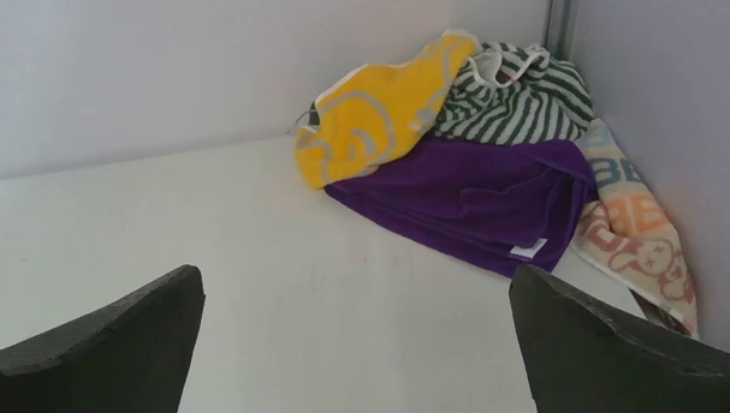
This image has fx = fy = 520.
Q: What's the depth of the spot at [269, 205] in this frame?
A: Estimated at 24.8 inches.
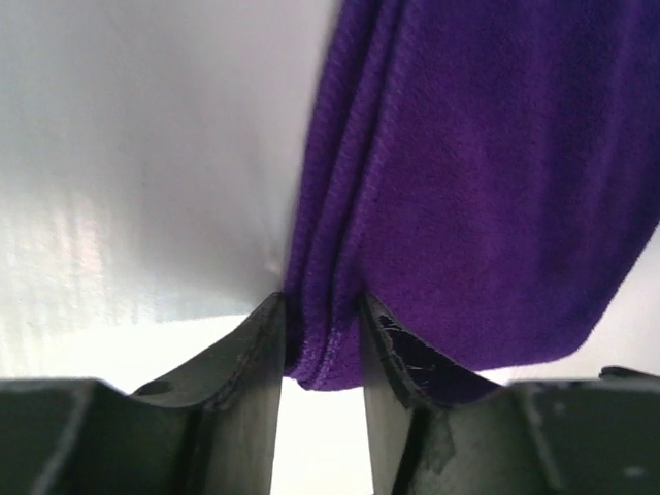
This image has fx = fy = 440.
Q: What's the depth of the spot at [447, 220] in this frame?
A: Estimated at 6.0 inches.
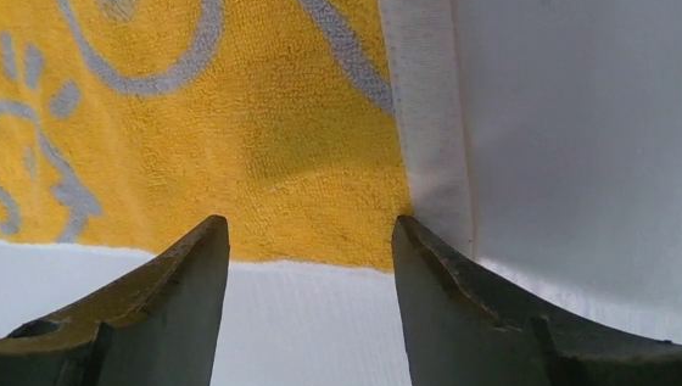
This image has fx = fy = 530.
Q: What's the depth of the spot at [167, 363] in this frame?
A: Estimated at 3.4 inches.
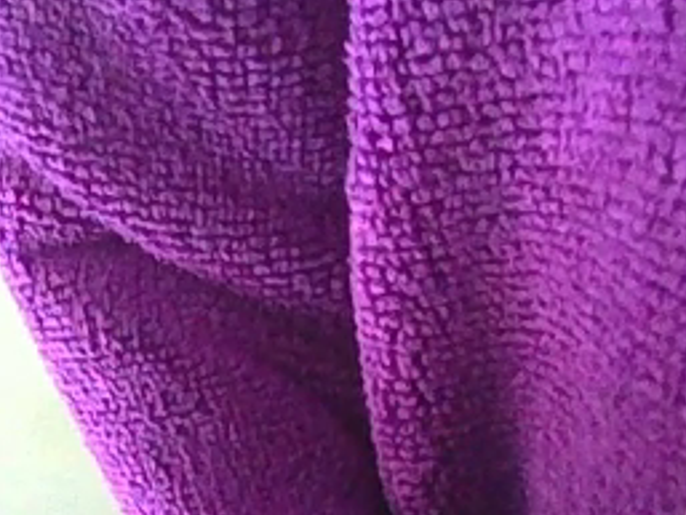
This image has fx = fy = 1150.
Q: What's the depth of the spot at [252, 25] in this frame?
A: Estimated at 4.1 inches.
